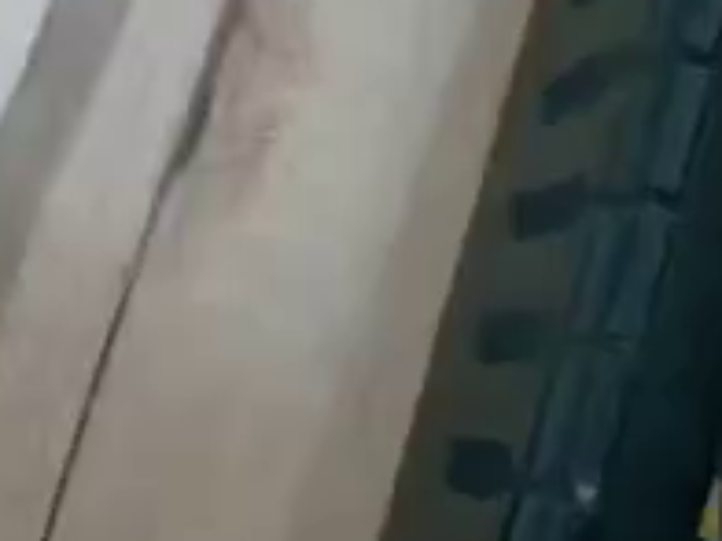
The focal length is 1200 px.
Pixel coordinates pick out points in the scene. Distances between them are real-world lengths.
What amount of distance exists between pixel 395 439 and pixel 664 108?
55 millimetres

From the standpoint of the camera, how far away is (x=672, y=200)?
11.2 cm

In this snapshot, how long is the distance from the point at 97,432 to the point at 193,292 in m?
0.018

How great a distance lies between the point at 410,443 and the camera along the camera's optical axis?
0.145 meters

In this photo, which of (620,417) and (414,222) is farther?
(414,222)

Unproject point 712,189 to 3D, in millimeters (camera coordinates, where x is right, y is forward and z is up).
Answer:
(34, 111, 8)

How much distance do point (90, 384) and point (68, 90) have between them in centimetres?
3.1

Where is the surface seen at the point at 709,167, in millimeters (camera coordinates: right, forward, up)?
(33, 112, 10)

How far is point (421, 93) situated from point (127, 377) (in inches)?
1.89

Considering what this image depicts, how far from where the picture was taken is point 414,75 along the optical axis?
5.90 inches

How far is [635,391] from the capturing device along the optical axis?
0.356ft

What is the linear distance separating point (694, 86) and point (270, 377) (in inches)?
2.35

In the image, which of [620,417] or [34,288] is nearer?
[620,417]

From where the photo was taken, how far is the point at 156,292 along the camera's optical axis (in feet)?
0.459

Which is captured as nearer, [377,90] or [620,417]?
[620,417]

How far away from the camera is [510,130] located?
0.147 meters

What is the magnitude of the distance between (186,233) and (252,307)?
1.1 cm

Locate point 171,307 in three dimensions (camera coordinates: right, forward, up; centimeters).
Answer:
(-2.0, 14.0, -0.4)

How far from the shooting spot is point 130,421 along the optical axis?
13.8 cm

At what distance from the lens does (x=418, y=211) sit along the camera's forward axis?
14.9 centimetres

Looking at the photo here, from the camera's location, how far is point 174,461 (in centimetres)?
13.9
